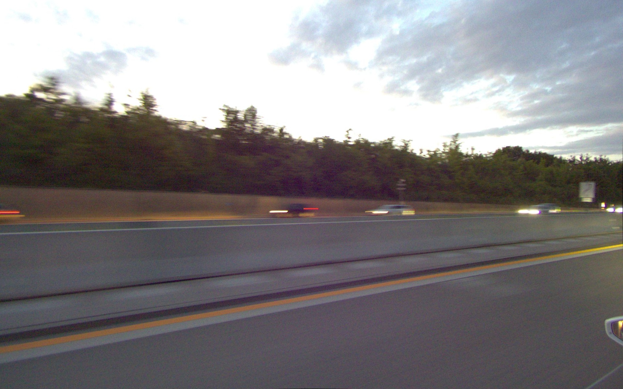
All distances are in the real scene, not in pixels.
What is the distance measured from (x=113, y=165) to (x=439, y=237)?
3323 centimetres

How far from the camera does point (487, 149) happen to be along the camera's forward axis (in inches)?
3014

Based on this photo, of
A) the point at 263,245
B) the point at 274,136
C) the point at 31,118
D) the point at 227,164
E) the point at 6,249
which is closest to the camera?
the point at 6,249

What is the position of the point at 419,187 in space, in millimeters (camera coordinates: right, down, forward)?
(17666, -1437, 53595)

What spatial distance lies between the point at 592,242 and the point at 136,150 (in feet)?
123

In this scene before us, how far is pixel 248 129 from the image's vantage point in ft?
151

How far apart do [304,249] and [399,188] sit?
41484mm

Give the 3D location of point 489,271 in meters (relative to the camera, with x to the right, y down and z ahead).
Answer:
(3.59, 1.47, 6.54)

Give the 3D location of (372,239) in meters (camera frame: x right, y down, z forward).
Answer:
(1.36, 0.96, 7.41)

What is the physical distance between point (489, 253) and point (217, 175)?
32773mm

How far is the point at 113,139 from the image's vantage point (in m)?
36.6

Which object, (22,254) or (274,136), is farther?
(274,136)

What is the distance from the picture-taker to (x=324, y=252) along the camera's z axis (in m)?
6.65

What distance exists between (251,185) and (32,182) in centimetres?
1973

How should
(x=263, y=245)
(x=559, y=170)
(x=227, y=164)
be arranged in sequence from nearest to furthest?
1. (x=263, y=245)
2. (x=227, y=164)
3. (x=559, y=170)

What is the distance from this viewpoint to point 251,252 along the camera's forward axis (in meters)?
5.91

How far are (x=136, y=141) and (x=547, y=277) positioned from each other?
122 feet

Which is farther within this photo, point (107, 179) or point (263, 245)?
point (107, 179)

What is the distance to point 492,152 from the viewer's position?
72332 mm

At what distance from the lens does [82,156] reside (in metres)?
30.3

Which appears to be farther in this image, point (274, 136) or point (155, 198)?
point (274, 136)

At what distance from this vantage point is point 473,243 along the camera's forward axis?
360 inches

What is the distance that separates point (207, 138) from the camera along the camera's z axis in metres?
45.0
